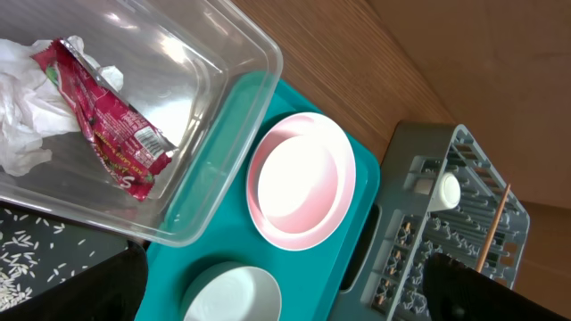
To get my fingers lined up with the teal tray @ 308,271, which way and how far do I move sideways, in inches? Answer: right: 1.3 inches
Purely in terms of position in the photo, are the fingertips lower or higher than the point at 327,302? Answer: higher
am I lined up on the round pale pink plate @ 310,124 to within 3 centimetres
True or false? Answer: false
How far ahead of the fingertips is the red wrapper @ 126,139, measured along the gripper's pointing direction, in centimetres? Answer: roughly 17.0 centimetres
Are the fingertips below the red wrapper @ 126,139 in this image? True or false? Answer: true
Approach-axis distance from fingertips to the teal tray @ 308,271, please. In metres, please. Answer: roughly 0.249 metres
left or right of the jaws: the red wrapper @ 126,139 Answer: left
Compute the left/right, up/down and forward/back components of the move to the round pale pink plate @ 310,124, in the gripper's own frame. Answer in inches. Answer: right: 1.2 inches / down: 2.1 inches / forward: 11.9 inches
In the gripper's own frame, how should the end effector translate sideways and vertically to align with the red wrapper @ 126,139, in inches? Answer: left: 5.7 inches / down: 0.9 inches
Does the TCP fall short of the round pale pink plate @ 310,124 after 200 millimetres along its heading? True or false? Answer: true
